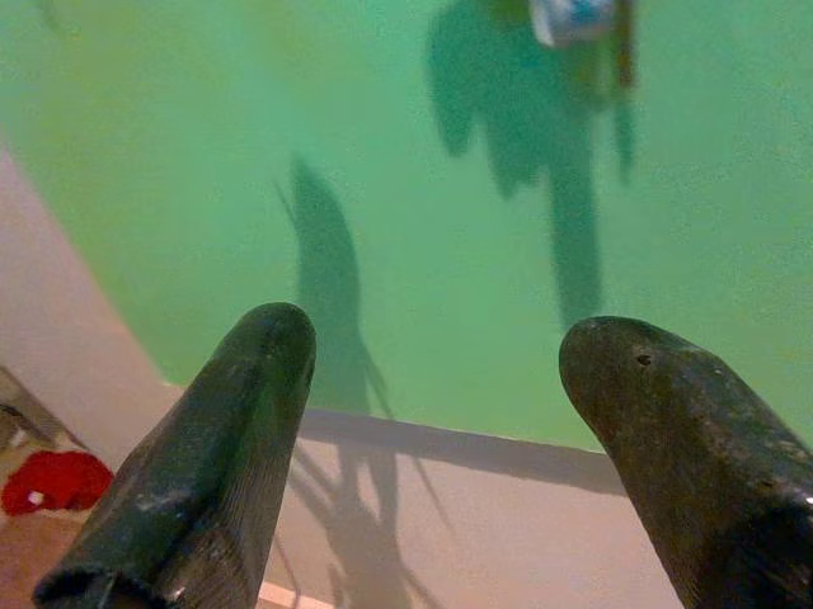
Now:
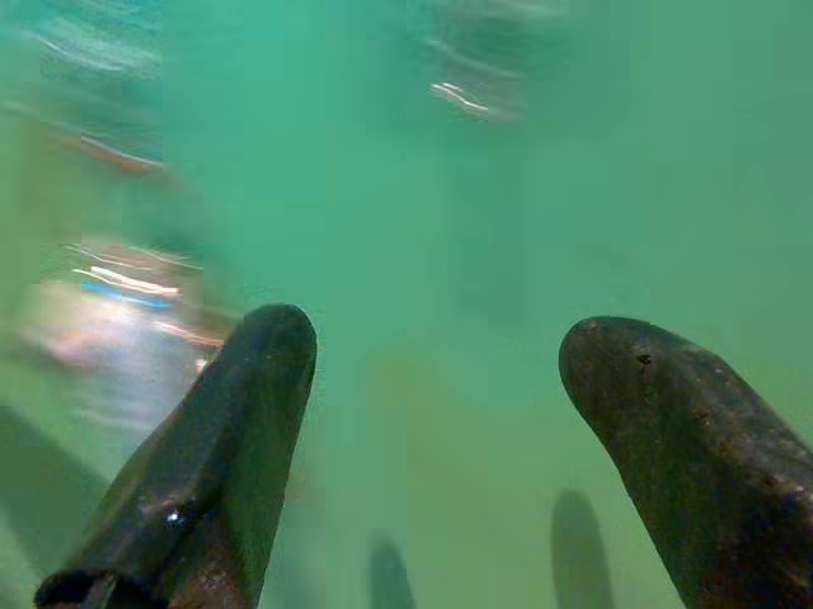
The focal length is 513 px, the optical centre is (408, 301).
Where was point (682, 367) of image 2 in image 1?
on the gripper
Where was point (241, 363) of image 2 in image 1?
on the gripper
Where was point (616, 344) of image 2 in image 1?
on the gripper
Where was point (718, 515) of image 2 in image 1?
on the gripper
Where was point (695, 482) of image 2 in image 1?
on the gripper
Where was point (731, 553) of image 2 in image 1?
on the gripper
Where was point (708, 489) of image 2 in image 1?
on the gripper
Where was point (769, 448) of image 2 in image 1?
on the gripper
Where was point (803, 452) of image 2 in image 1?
on the gripper
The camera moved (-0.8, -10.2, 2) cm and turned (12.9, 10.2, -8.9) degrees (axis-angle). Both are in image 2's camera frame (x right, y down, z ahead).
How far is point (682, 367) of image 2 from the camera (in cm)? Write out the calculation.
In image 1: it moves with the camera, so can't triangulate
Estimated depth ≈ 7.2 cm
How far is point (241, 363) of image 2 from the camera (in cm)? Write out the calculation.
In image 1: it moves with the camera, so can't triangulate
Estimated depth ≈ 7.5 cm
